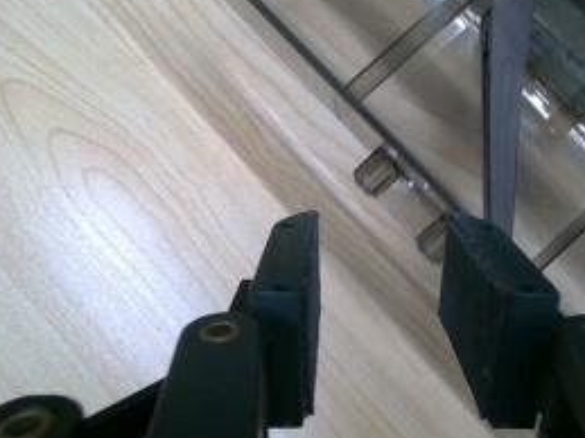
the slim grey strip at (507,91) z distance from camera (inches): 5
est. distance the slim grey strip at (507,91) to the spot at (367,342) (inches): 4
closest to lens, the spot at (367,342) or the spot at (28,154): spot at (367,342)
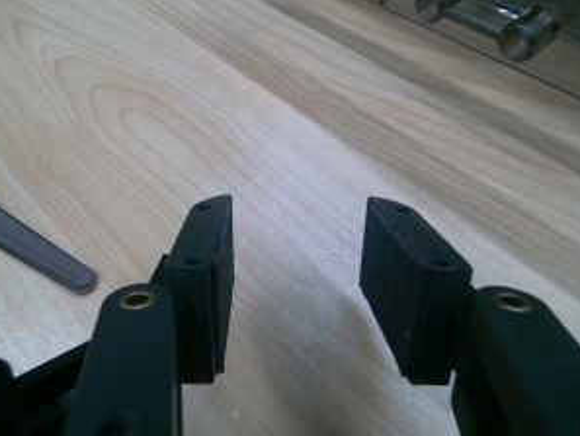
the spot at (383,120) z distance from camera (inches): 6
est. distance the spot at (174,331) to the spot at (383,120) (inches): 5
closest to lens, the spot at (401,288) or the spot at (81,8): spot at (401,288)
